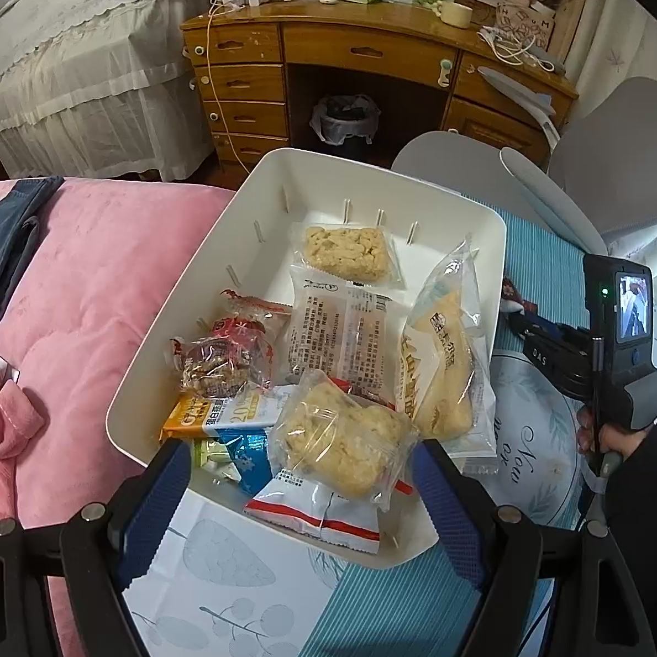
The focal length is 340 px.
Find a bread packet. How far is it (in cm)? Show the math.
Position in the image: (353, 445)
Edges: (282, 410), (403, 467)
Apparent size = sqrt((403 - 282)^2 + (467 - 410)^2) = 134 px
Actual size: about 8.3 cm
Distance = focal length * actual size / apparent size = 340 * 8.3 / 134 = 21.1 cm
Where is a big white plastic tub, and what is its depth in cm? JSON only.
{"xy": [246, 253], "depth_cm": 33.9}
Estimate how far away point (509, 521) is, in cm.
7.0
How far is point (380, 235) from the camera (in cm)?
32.9
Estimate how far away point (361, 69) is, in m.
0.697
